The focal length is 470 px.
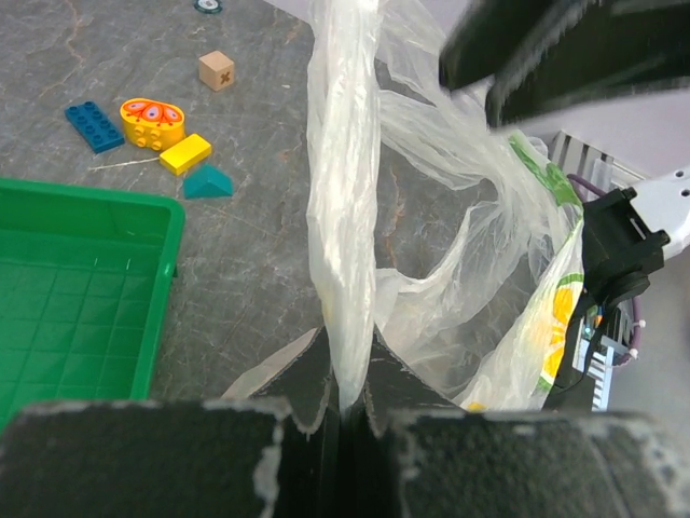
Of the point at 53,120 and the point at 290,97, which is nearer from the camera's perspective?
the point at 53,120

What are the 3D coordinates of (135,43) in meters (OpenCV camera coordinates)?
(-0.263, -0.270, 0.589)

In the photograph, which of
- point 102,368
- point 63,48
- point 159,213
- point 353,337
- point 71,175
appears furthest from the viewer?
point 63,48

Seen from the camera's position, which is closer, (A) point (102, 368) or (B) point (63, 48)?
(A) point (102, 368)

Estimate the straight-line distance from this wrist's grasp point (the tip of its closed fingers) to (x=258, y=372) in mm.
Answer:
276

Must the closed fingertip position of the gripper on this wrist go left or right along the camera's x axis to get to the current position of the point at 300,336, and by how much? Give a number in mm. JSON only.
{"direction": "left", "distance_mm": 42}

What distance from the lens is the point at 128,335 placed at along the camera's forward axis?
393 millimetres

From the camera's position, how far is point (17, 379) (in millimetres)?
358

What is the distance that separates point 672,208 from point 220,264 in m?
0.396

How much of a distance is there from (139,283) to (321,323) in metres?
0.167

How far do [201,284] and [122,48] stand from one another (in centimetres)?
34.9

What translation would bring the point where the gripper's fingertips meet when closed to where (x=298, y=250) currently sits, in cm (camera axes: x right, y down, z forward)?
(-4.9, -2.7, 33.0)

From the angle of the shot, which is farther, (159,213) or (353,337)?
(159,213)

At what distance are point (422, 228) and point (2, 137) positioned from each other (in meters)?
0.444

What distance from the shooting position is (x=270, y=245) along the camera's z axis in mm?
474

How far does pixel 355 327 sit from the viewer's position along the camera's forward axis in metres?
0.088

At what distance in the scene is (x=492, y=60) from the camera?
13.5 cm

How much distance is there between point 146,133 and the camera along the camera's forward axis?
48.9 cm

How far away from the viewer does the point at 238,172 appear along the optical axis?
0.515 metres

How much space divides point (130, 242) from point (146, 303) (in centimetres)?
6.3

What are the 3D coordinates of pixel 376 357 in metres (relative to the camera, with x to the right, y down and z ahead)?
(0.007, 0.021, 0.101)

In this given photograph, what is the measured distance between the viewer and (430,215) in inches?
21.45

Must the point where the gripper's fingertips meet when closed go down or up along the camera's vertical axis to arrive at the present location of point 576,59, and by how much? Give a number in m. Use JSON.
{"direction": "up", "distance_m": 0.070}

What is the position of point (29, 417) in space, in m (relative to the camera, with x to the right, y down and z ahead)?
(-0.023, 0.012, 0.035)

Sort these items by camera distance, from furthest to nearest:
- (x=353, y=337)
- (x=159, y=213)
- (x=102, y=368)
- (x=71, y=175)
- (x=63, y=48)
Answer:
(x=63, y=48) → (x=71, y=175) → (x=159, y=213) → (x=102, y=368) → (x=353, y=337)

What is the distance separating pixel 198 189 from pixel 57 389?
0.722 feet

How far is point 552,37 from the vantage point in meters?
0.113
